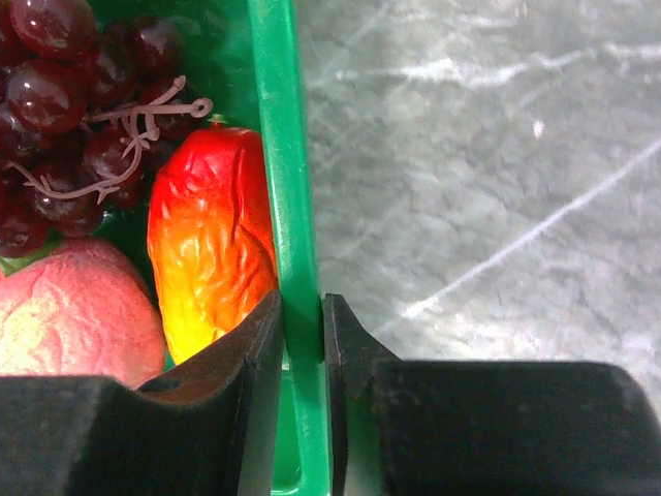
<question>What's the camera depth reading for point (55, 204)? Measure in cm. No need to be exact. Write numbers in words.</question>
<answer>Fourteen centimetres.</answer>
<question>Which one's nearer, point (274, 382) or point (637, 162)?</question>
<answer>Point (274, 382).</answer>
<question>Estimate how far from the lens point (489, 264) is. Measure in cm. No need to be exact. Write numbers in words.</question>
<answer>Nineteen centimetres.</answer>
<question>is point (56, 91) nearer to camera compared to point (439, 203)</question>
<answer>Yes.</answer>
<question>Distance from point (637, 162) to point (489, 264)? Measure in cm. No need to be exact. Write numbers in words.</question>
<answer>Seven centimetres.</answer>
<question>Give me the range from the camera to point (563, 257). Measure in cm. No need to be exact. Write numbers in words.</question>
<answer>Nineteen centimetres.</answer>
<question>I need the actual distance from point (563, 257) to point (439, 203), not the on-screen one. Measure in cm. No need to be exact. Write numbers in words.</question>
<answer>Six centimetres.</answer>
